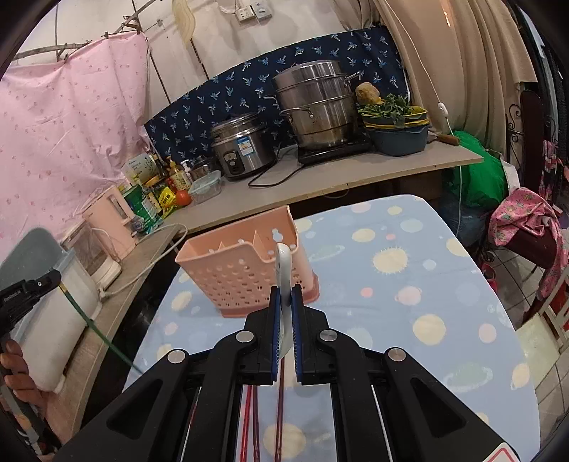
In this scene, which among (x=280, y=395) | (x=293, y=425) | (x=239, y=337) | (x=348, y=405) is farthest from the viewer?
(x=280, y=395)

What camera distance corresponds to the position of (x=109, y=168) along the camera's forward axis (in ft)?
2.584

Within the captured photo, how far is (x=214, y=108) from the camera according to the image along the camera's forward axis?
960mm

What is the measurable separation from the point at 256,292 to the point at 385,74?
1.047 metres

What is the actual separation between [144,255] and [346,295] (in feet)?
1.963

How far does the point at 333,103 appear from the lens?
623 mm

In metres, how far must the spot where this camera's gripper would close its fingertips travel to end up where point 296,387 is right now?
0.187

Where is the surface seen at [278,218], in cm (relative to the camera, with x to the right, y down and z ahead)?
(-1.0, -2.9, 32.1)

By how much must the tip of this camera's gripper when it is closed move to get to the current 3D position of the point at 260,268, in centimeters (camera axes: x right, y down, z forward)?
(-3.6, 0.5, 17.0)

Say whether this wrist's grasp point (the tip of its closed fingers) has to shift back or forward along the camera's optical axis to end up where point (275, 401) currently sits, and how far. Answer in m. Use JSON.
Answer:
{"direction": "forward", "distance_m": 0.097}

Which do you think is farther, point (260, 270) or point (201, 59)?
point (201, 59)

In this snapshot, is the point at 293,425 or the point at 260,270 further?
the point at 260,270

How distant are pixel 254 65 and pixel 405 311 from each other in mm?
1133

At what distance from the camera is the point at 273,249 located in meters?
0.351

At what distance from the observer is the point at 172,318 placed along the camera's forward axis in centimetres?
41.9

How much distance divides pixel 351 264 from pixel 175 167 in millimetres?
1002

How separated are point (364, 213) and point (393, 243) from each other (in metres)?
0.129

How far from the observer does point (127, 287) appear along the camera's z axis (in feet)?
1.533

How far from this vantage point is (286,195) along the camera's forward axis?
2.061 feet

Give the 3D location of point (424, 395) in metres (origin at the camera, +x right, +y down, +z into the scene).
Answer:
(0.040, 0.045, 0.042)

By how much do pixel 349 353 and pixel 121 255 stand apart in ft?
2.783

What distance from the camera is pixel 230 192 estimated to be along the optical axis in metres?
0.832

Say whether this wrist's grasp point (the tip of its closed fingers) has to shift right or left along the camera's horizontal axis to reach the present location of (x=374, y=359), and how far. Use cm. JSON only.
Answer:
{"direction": "right", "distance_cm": 2.9}

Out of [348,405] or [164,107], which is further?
[164,107]

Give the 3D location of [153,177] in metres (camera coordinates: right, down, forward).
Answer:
(-0.762, -0.352, 1.067)

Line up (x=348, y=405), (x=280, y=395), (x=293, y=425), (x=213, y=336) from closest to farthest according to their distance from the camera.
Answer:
(x=348, y=405) → (x=293, y=425) → (x=280, y=395) → (x=213, y=336)

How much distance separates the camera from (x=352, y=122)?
690 millimetres
